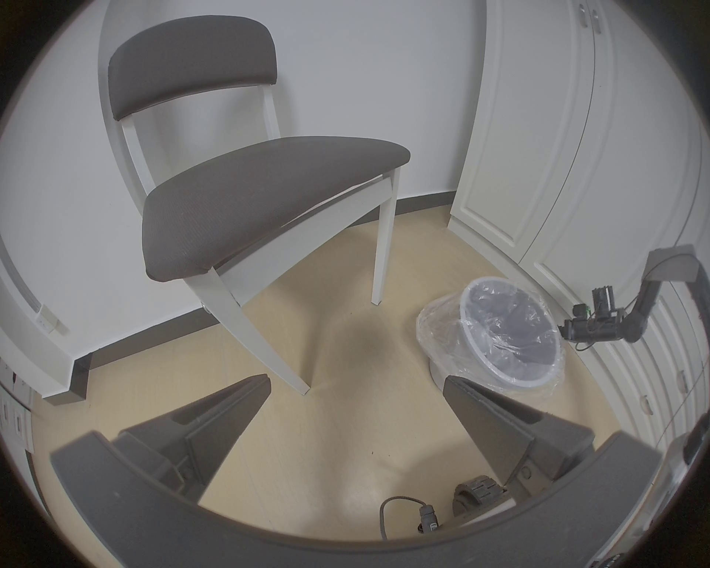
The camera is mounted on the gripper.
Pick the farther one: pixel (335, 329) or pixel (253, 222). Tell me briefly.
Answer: Pixel (335, 329) is further.
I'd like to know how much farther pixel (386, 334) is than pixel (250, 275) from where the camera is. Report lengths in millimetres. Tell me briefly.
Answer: Looks like 363 mm.
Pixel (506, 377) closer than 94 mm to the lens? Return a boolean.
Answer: False
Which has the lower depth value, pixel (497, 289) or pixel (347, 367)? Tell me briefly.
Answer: Pixel (497, 289) is the nearer one.
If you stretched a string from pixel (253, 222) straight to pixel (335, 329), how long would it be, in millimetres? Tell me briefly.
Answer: They're about 453 mm apart.
